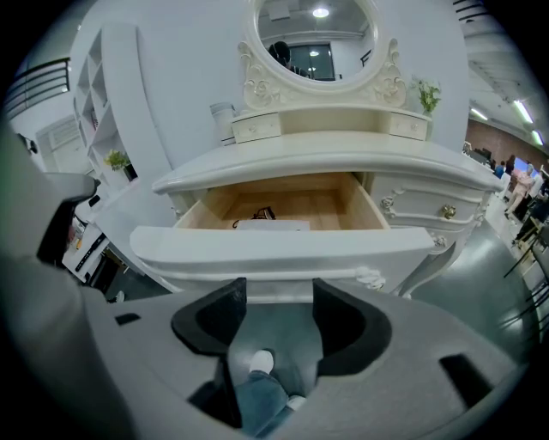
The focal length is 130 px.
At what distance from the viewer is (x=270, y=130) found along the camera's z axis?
38.9 cm

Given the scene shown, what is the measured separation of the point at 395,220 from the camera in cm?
21.0

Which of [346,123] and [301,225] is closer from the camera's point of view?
[301,225]

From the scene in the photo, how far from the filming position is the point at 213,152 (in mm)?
403

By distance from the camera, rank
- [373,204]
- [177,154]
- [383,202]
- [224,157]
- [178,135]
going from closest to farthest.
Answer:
[373,204]
[383,202]
[224,157]
[178,135]
[177,154]

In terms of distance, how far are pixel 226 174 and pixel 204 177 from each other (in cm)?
4.3

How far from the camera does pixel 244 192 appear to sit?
0.375m

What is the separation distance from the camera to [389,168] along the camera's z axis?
0.148m

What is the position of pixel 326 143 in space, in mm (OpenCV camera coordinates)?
(94, -135, 214)

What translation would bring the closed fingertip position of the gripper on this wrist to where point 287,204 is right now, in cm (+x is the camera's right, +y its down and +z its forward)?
(3.6, -8.0, 20.8)

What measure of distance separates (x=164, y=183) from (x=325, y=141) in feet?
1.190

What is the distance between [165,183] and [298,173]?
0.285m

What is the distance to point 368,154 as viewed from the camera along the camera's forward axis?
14.7cm

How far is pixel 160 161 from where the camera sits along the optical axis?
630 millimetres

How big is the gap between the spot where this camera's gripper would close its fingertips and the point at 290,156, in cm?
15.0

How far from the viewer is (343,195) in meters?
0.269

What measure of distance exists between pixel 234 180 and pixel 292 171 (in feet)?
0.300

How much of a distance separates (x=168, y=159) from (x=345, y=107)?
102.4 centimetres

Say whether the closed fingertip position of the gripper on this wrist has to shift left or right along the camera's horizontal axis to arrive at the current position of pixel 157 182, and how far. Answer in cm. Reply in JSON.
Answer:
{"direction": "left", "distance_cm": 28.7}

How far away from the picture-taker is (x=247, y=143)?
37.5 cm

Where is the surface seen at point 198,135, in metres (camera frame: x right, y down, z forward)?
(-0.424, -0.437, 0.576)

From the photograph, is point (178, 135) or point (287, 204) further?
point (178, 135)

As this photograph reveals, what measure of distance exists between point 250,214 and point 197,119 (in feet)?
2.120

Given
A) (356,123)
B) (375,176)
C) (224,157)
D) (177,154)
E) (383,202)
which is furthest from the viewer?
(177,154)

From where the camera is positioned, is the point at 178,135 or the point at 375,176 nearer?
the point at 375,176

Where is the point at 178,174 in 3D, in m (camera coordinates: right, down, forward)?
(-0.219, -0.093, 0.243)
